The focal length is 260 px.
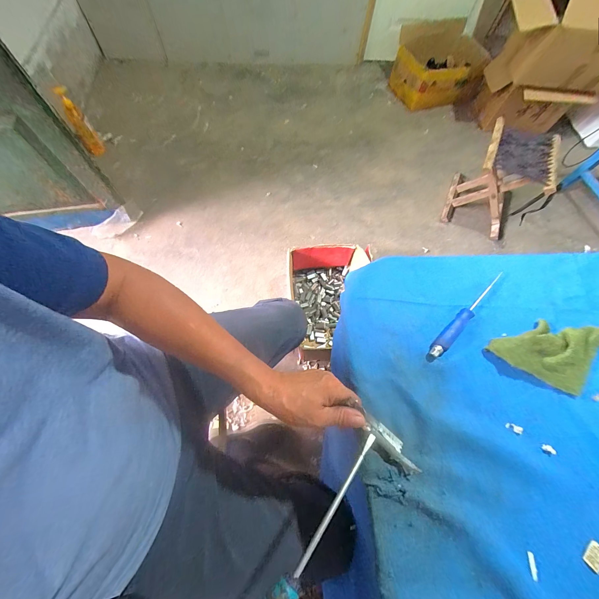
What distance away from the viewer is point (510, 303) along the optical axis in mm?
403

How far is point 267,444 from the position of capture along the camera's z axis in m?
0.858

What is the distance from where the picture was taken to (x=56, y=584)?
0.232m

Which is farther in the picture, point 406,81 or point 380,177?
point 406,81

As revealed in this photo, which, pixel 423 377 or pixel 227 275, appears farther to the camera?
pixel 227 275

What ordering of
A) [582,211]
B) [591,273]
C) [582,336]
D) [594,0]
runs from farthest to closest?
[582,211] → [594,0] → [591,273] → [582,336]

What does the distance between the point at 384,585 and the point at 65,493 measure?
0.325m

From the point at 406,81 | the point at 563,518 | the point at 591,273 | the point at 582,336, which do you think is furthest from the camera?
the point at 406,81

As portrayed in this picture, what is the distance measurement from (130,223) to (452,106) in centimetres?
199.7

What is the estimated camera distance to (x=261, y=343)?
0.525 metres

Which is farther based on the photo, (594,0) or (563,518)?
(594,0)

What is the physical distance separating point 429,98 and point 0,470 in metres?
2.182

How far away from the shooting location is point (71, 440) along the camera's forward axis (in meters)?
0.264

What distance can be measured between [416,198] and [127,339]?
135.8cm

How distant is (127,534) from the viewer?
0.300 meters

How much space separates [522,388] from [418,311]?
164mm

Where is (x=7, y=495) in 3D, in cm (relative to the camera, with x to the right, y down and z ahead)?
(-22.2, 14.9, 20.1)

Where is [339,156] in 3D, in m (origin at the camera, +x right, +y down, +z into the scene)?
(0.216, -0.765, 1.406)

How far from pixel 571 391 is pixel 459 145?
1776 mm

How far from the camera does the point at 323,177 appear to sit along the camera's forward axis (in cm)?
135.3

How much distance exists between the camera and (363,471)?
30.9 cm

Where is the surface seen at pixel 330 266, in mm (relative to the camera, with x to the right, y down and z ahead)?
(128, -137, 1092)

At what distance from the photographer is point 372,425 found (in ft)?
1.021
